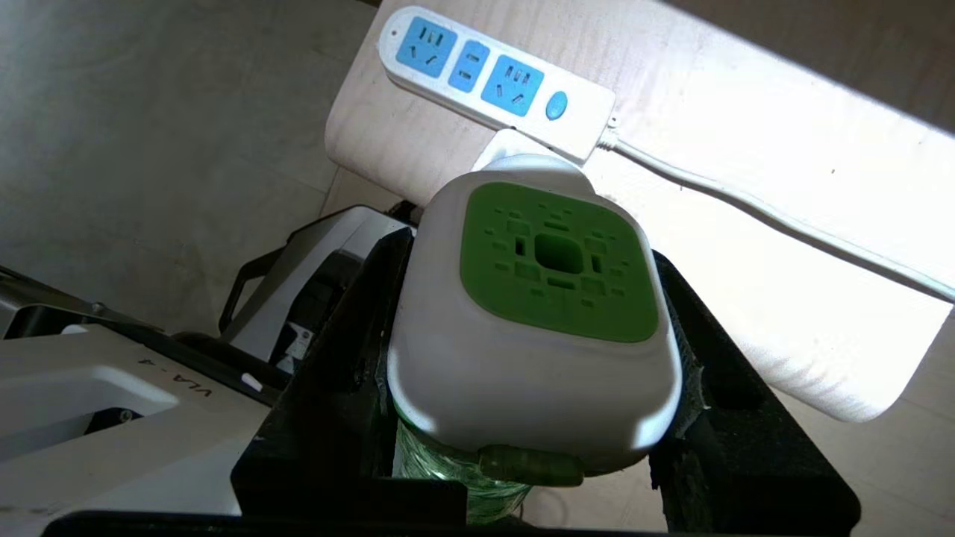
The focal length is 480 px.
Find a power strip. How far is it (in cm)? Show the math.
Position in the image: (449, 64)
Endpoints: (381, 34), (603, 131)
Size in the image = sqrt((603 - 381)^2 + (131 - 34)^2) = 242 px
Actual size: about 16.8 cm
Depth = focal length * actual size / size in the image = 480 * 16.8 / 242 = 33.3 cm
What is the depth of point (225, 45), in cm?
118.9
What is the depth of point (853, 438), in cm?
101.4
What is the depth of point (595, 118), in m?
0.325
